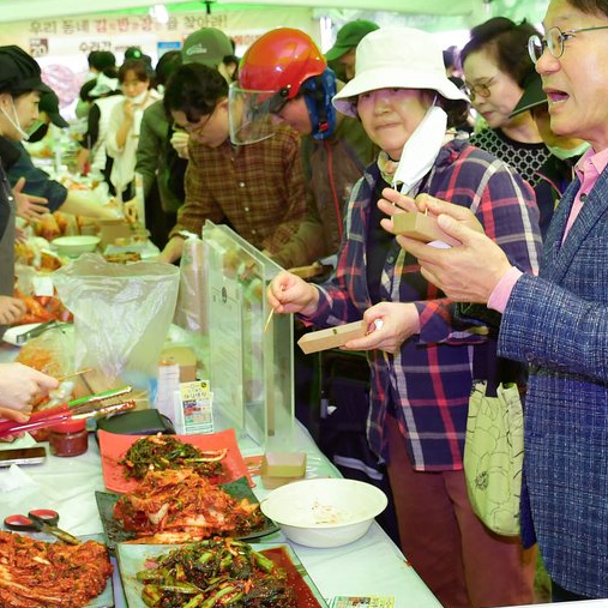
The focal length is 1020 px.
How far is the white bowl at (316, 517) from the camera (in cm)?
223.4
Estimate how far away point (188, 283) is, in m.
3.332
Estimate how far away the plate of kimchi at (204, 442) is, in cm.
255.1
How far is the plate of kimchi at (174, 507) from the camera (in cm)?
217.6
